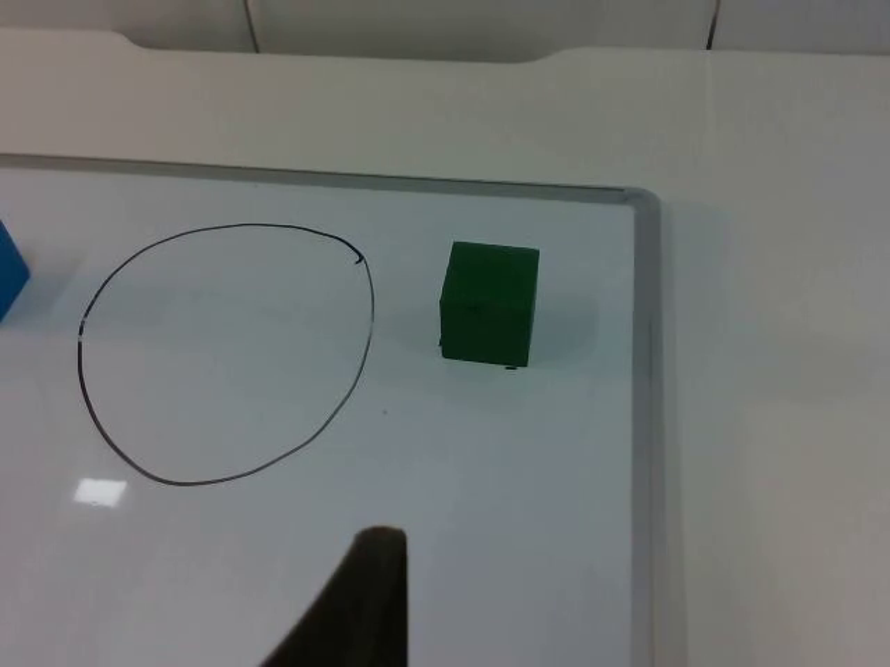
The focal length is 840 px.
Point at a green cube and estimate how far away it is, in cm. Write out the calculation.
Location: (490, 305)
Edges: (482, 363), (492, 244)
Size in pixels = sqrt((492 - 482)^2 + (363 - 244)^2) = 119 px
Physical size: about 6.7 cm
Distance from the camera = focal length * physical size / size in pixels = 840 * 6.7 / 119 = 47.3 cm
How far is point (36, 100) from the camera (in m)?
0.696
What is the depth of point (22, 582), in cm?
40.8
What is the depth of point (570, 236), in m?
0.553
